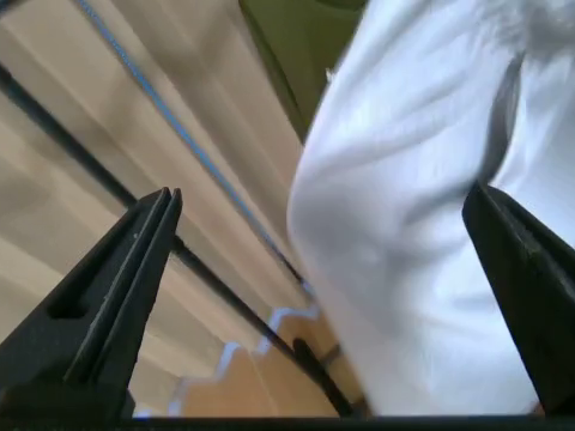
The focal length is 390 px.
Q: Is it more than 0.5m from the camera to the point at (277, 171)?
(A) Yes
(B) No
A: A
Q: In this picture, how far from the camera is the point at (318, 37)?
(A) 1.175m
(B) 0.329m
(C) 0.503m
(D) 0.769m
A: C
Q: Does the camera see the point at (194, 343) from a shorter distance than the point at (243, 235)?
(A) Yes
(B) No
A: B
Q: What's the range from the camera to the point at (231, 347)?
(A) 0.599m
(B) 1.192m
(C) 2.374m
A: B
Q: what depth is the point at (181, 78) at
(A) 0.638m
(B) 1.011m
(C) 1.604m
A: A
